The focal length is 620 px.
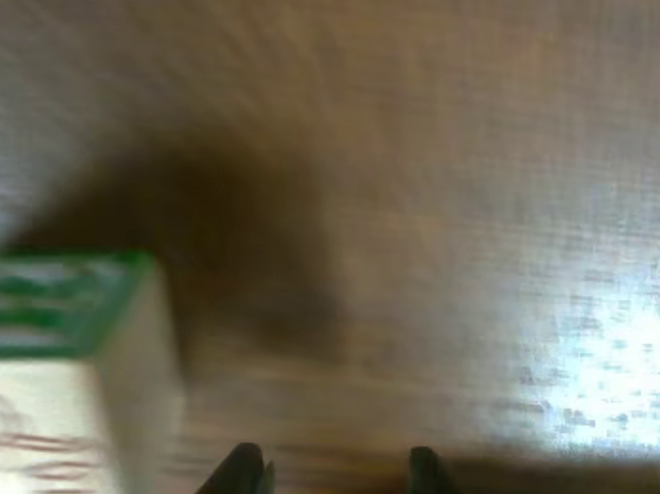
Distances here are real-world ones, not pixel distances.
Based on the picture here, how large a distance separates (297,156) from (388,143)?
13mm

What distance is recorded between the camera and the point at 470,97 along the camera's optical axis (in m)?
0.087

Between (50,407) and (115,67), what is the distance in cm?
4.6

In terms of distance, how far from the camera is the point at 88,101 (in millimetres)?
87

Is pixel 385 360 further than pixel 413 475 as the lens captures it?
Yes

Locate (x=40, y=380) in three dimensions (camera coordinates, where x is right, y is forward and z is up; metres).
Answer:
(-0.034, 0.072, -0.016)

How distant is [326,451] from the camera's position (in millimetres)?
116

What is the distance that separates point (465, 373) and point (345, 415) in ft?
0.075

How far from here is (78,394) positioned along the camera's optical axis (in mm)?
73

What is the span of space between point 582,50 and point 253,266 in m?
0.057

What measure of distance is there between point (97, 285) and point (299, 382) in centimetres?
3.9

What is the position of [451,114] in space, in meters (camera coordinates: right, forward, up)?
(0.017, 0.088, 0.019)

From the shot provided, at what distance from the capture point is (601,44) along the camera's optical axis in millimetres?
84

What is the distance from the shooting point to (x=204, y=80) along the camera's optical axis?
0.281 ft

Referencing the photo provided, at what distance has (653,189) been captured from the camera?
93 mm

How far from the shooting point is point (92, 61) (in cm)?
8.4

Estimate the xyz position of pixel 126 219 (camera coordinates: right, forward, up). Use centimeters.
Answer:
(-3.1, 9.5, 0.4)

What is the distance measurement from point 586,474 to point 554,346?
0.032 meters

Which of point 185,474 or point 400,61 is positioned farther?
point 185,474

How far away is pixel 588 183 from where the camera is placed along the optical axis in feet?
0.305
